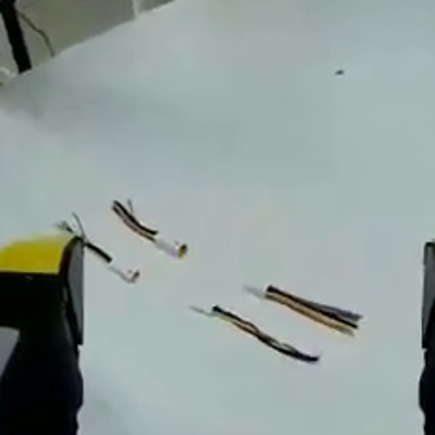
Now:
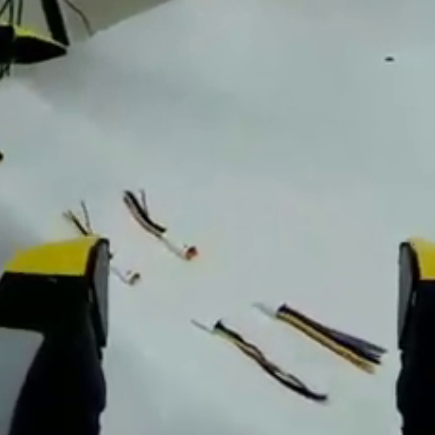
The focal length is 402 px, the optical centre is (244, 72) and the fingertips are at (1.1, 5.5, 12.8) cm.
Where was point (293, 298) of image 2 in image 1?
[276, 281]
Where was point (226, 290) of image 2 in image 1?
[218, 278]
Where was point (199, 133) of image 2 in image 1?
[174, 145]
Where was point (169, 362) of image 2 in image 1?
[175, 343]
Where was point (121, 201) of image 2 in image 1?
[111, 210]
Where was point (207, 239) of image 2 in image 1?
[195, 236]
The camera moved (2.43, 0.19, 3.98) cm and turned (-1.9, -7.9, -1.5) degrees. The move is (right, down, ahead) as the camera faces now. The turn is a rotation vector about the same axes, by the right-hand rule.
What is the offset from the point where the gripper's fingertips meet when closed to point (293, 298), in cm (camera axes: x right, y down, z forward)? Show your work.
Same point in image 1: (276, 281)
Lens distortion: too large to triangulate
Depth by eye ≈ 21.2 cm
Right of the camera ≈ 2.9 cm
Down from the camera ≈ 13.6 cm
Offset = (right, down, depth) − fingertips = (2.9, 13.6, 21.2) − (1.1, 5.5, 12.8) = (1.8, 8.1, 8.4) cm
Between the fingers? no
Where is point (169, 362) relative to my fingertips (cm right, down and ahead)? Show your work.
Same point in image 1: (175, 343)
Lens distortion: large, but it has little effect on this depth
With the camera's turn undone = (175, 343) rotated by (1.9, 7.9, 1.5) degrees = (225, 319)
Disparity in x = 225 − 169 = 56 px
Pixels from centre = 225 − 244 = -19 px
Depth = (focal length × move right − pixels from centre × move ahead) / disparity = (402 × 2.43 − (-19) × 3.98) / 56 = (976.86 − (-75.62)) / 56 = 1052.48 / 56 = 18.8 cm
Right of the camera ≈ -4.4 cm
Down from the camera ≈ 17.1 cm
Offset = (right, down, depth) − fingertips = (-4.4, 17.1, 18.8) − (1.1, 5.5, 12.8) = (-5.5, 11.6, 6.0) cm
Between the fingers? no
